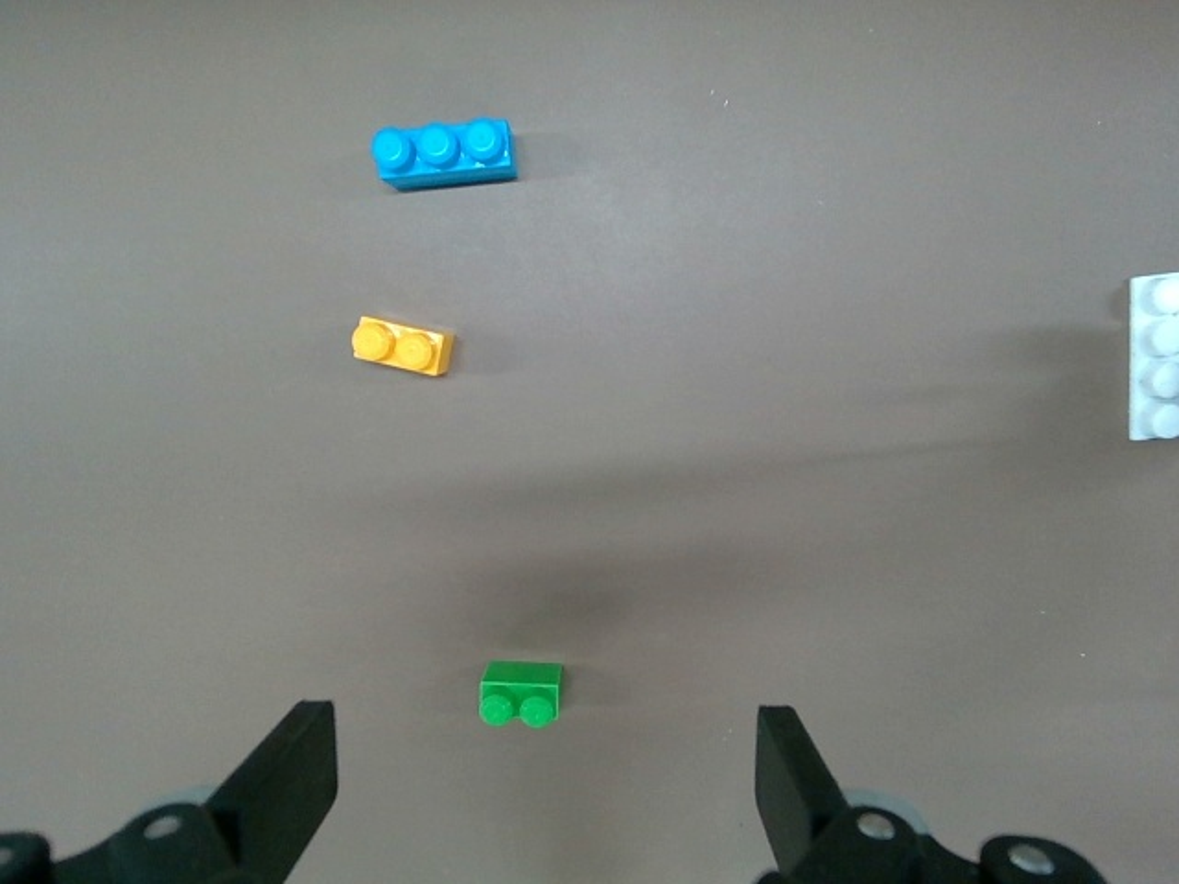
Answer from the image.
<question>How far would I have to move to get from the small orange-yellow plastic two-stud block at (411, 348) to the green brick at (522, 691) in a straight line in meters? Number only.</question>
<answer>0.279</answer>
<question>Estimate the camera's range to the small orange-yellow plastic two-stud block. Measure in meters. Number only.</question>
<answer>0.512</answer>
<question>Does the green brick surpass 0.094 metres in width? Answer yes or no.</question>
<answer>No.</answer>
